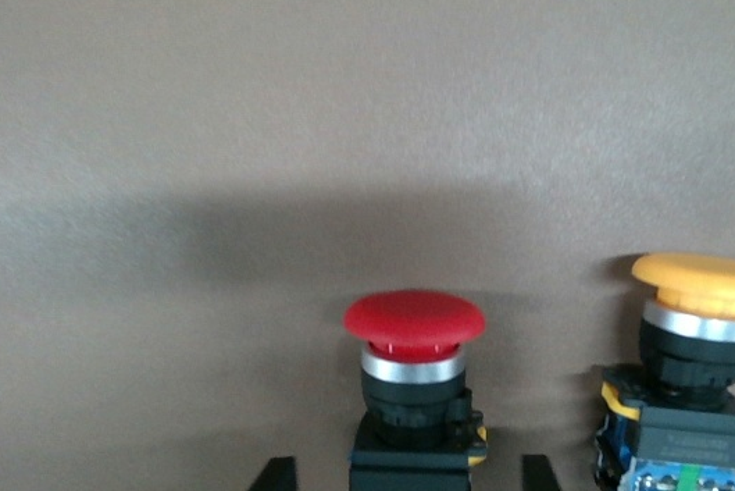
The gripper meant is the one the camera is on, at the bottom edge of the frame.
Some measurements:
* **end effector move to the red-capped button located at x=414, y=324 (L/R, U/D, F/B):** 0.3 cm to the right, 5.1 cm up, 1.8 cm back.
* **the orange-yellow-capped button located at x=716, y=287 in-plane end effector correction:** 8.0 cm to the right, 6.1 cm up.
